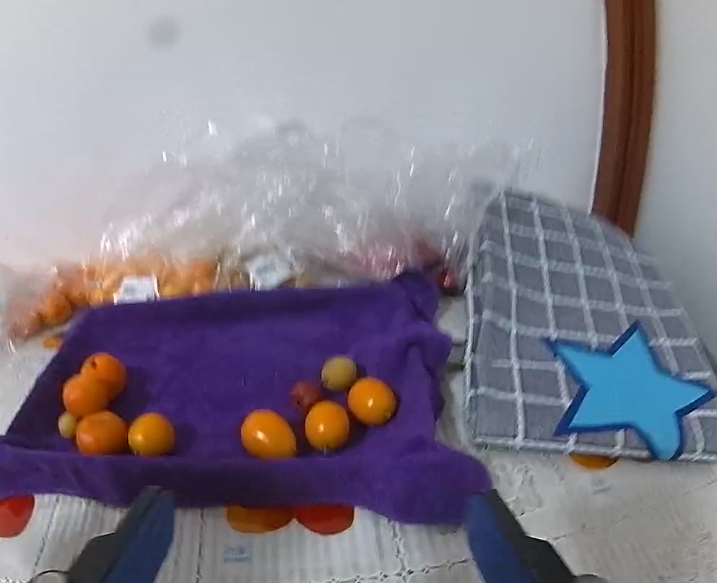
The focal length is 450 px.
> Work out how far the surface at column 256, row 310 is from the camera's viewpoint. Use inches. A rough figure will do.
17in.
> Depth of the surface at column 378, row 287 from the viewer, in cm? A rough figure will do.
42cm.
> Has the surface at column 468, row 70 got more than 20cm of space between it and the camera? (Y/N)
Y.
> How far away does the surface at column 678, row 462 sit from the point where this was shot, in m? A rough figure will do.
0.27m.
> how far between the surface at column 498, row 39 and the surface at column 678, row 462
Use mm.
512mm.
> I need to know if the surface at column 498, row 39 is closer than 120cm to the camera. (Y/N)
Y.
